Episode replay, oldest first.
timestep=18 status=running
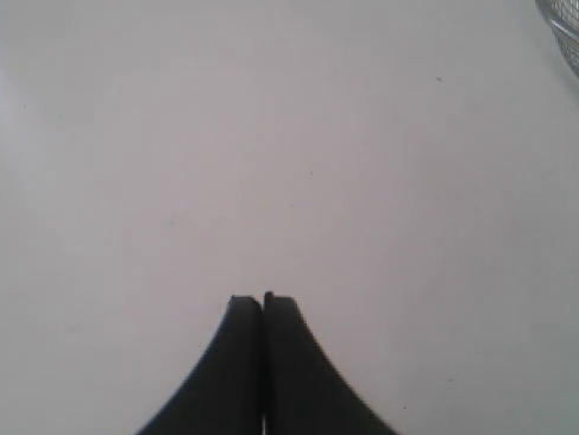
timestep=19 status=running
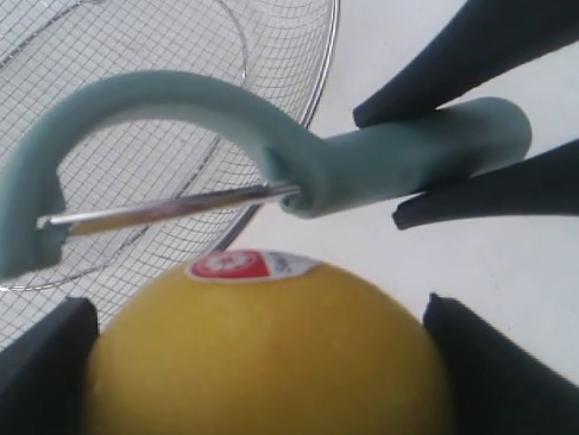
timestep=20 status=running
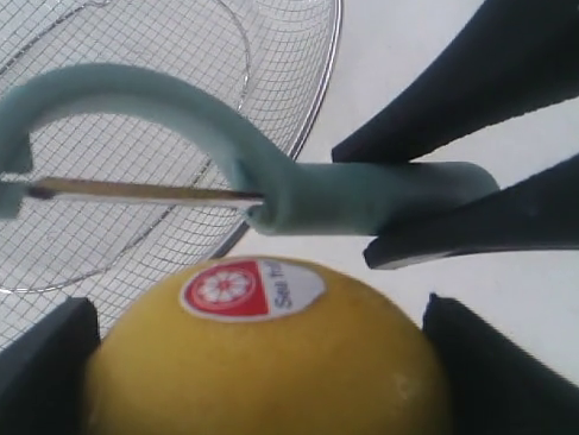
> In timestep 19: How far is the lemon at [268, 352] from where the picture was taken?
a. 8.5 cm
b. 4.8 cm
a
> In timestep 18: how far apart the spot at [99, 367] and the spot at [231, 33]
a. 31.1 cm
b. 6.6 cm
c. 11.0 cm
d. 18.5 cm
a
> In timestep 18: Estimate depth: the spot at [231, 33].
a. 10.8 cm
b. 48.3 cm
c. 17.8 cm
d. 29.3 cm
b
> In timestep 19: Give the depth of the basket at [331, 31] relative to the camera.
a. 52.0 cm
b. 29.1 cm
b
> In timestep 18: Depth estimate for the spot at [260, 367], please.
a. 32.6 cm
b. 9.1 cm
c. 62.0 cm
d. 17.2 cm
b
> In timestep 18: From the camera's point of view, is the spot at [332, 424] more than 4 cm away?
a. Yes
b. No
a
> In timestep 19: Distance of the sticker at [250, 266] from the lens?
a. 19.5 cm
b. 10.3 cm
b
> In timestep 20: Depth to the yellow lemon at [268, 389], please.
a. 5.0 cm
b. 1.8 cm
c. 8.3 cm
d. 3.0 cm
c
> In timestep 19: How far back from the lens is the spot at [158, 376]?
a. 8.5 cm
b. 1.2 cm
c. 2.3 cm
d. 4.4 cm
a
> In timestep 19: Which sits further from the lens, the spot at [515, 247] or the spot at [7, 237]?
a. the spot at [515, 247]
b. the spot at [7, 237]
a
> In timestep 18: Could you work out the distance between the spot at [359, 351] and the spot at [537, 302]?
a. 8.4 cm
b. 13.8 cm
a
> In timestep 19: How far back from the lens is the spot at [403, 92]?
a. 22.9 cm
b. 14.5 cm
b
